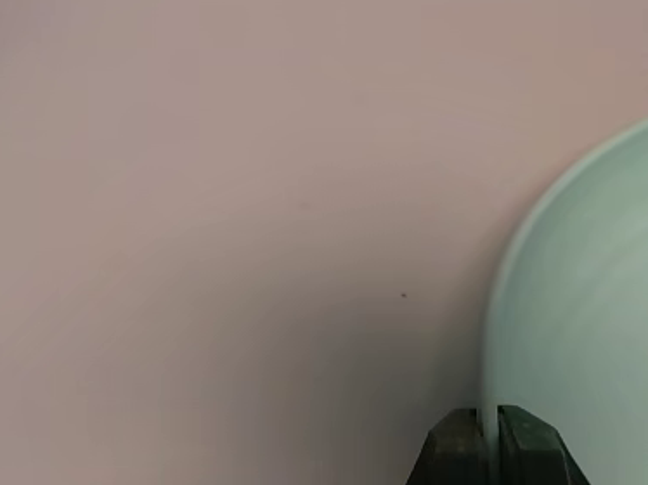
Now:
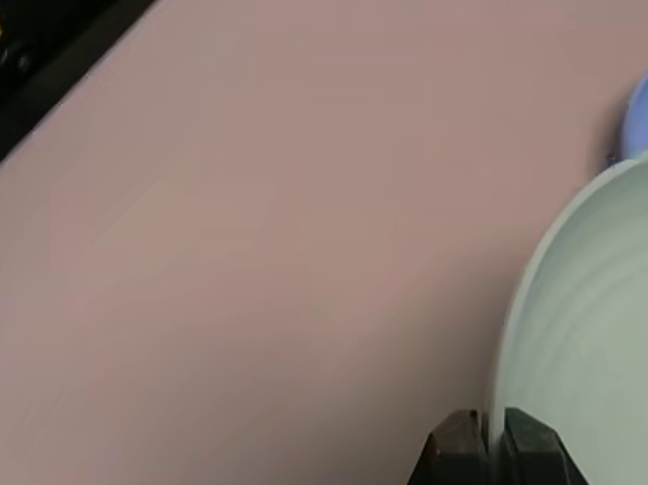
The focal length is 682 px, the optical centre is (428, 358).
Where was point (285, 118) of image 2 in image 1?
out of view
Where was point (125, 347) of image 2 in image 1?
[266, 95]
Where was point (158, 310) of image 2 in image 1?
[307, 46]
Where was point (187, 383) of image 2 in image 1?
[357, 141]
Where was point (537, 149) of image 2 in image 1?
out of view
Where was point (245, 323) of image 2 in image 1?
[429, 58]
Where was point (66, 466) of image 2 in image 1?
[200, 256]
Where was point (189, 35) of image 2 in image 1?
out of view
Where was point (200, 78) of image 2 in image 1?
out of view
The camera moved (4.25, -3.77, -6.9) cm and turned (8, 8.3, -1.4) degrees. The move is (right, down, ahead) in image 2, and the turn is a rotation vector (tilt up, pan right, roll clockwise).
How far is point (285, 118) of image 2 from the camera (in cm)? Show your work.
In image 1: out of view, so can't triangulate
Depth by eye ~ 28.4 cm
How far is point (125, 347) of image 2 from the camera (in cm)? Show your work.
In image 1: (266, 95)
Lens distortion: small
With the camera's turn undone = (266, 95) rotated by (-8, -8.3, 1.4) degrees = (172, 185)
Disparity in y = 185 - 347 = -162 px
Pixels from centre = 185 - 358 = -173 px
Depth = (focal length * move down - pixels from centre * move ahead) / disparity = (682 * (-3.77) - (-173) * (-6.9)) / (-162) = (-2571.14 - 1193.7) / (-162) = -3764.84 / (-162) = 23.2 cm
